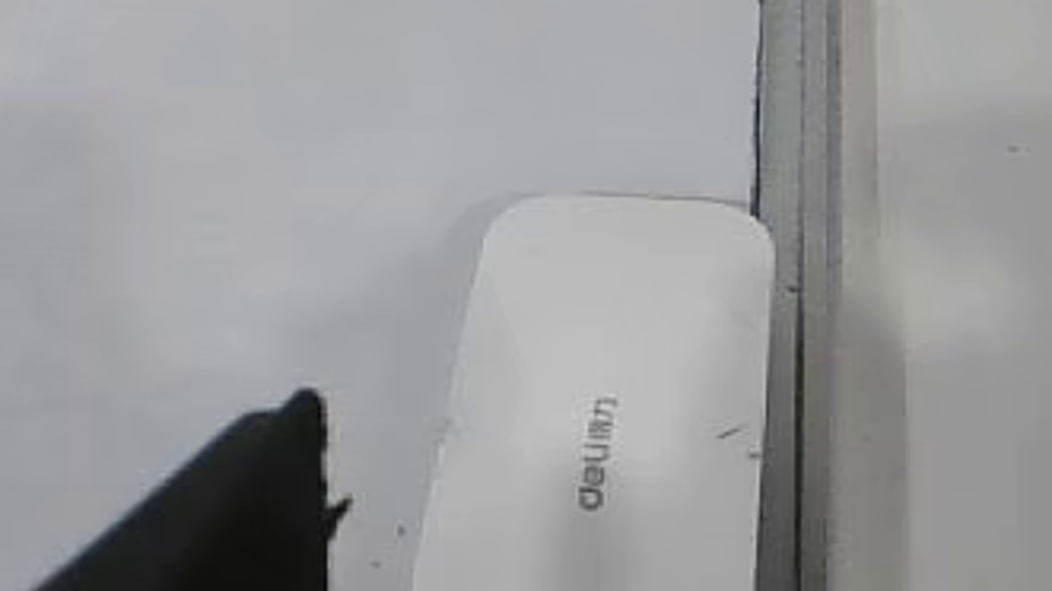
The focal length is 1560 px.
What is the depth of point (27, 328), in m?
0.36
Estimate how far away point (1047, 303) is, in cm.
36.2
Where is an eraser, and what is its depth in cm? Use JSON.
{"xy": [589, 529], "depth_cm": 28.7}
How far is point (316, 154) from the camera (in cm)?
38.4
